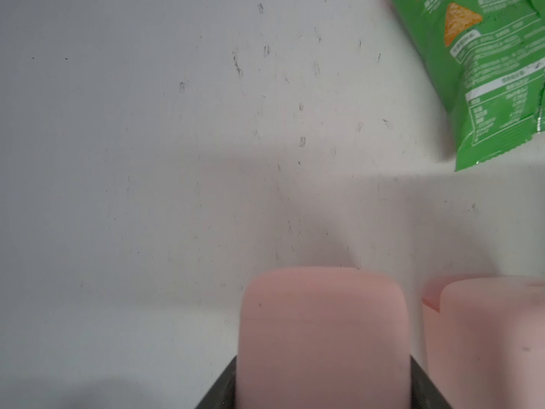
Straight-line range from the fingertips to the green chip bag at [533, 45]: 17 centimetres.
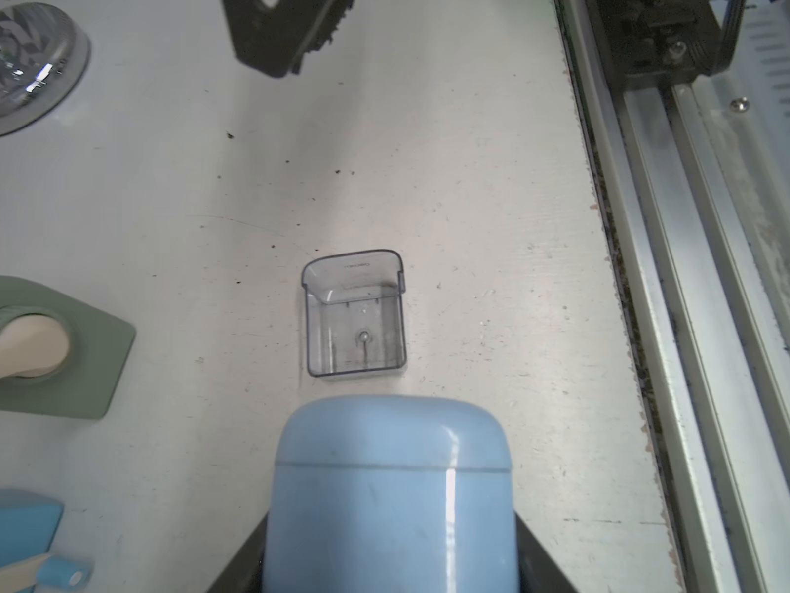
Straight-line range from the fingertips to the light blue pencil sharpener at [391, 513]: 4 centimetres.
